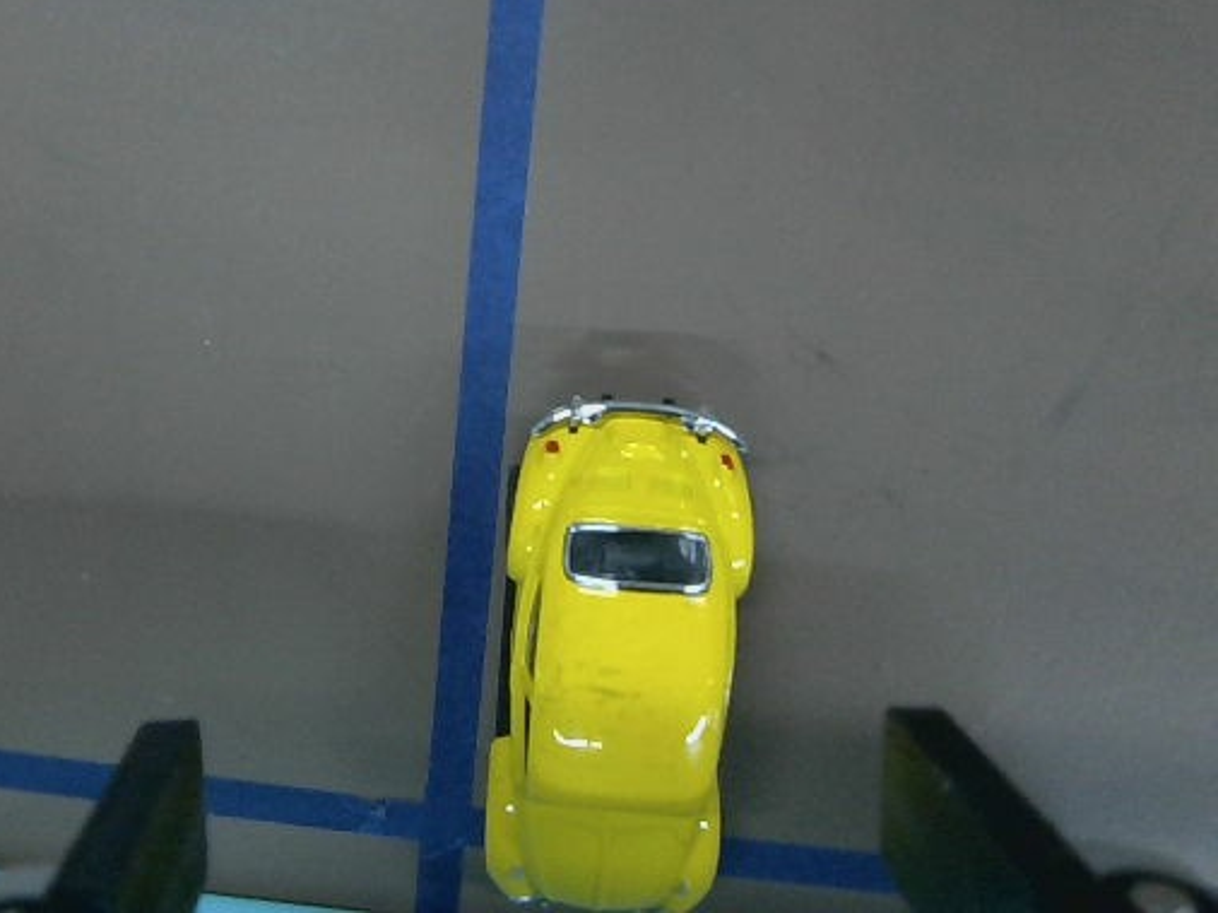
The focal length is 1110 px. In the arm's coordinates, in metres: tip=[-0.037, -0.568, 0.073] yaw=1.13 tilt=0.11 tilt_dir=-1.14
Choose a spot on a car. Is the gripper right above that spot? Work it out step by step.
Car: at (631, 502)
Spot straight below the gripper: (537, 631)
Gap right in the image ~ 0.018 m
Gap up in the image ~ 0.021 m
Image right, in the arm's axes = (cos(yaw), sin(yaw)) = (cos(1.13), sin(1.13)) = (0.427, 0.904)
Image up, in the arm's axes = (-sin(yaw), cos(yaw)) = (-0.904, 0.427)
Move = gap right * image right + gap up * image up = 0.018 * (0.427, 0.904) + 0.021 * (-0.904, 0.427) = (-0.011, 0.025) m
Target = tip + move = (-0.037, -0.568) + (-0.011, 0.025) = (-0.048, -0.543) m
Length of the move = sqrt((-0.011)**2 + 0.025**2) = 0.027 m
Lined up (within 0.02 m)? 0.027 >= 0.02, so no
